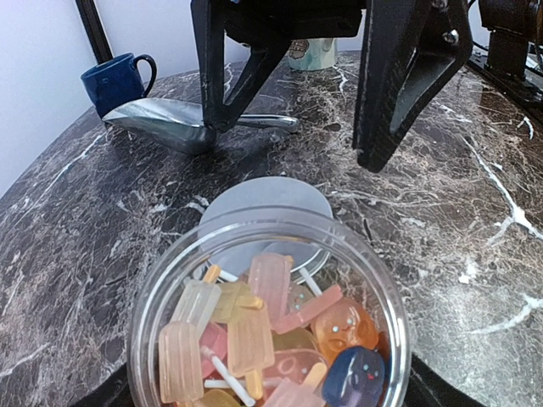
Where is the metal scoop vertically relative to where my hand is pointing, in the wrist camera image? A correction of 5.7 cm up.
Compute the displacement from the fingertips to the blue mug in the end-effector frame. Go 22.1 cm left, 10.1 cm up and 33.1 cm forward.
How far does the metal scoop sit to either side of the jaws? From here, 7.9 cm left.
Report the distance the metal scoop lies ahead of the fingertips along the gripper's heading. 16.9 cm more.
